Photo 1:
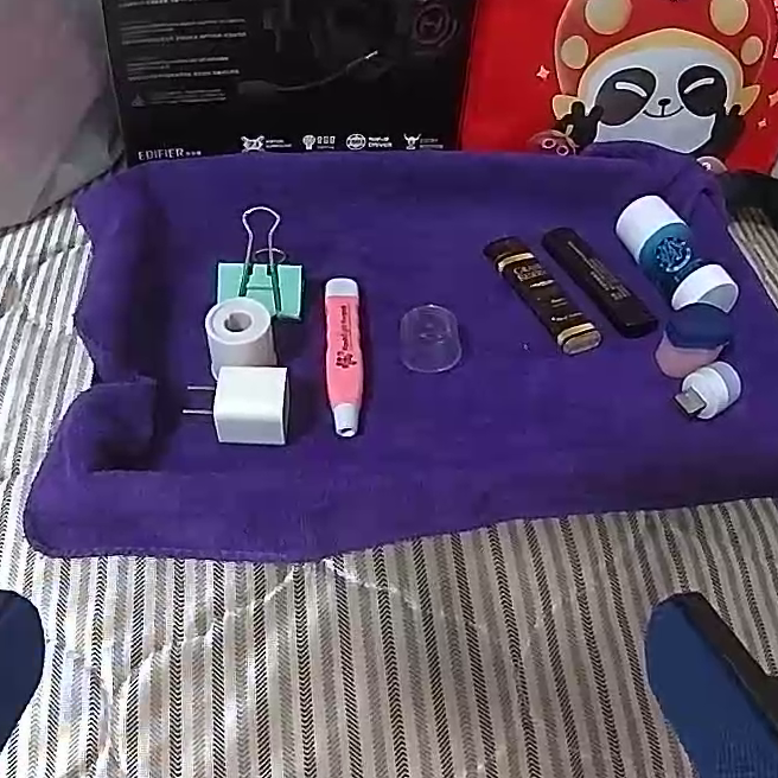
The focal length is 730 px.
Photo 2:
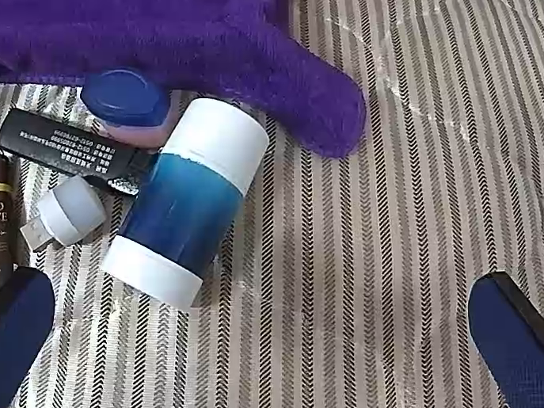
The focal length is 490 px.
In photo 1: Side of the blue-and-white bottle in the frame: right.
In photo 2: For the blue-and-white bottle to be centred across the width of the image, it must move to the right.
